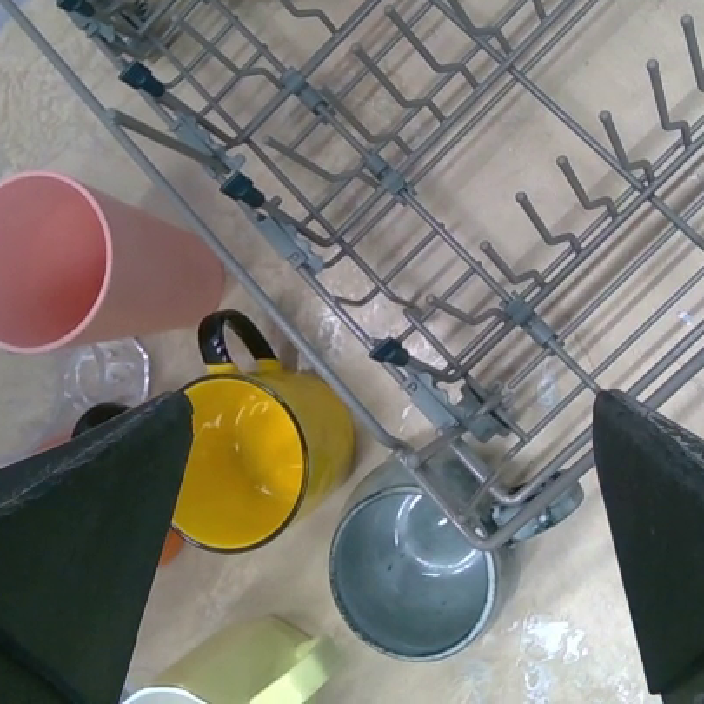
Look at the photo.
Suppose a detector swapped the horizontal pixel positions of the pink cup at 61,265 and the yellow mug at 273,430, with x growing rightward. Would the x-value it gives the yellow mug at 273,430 be too small or too large?
=> too small
For someone facing the camera, would it be right to tell them the yellow mug at 273,430 is on their right compared to the pink cup at 61,265?
=> no
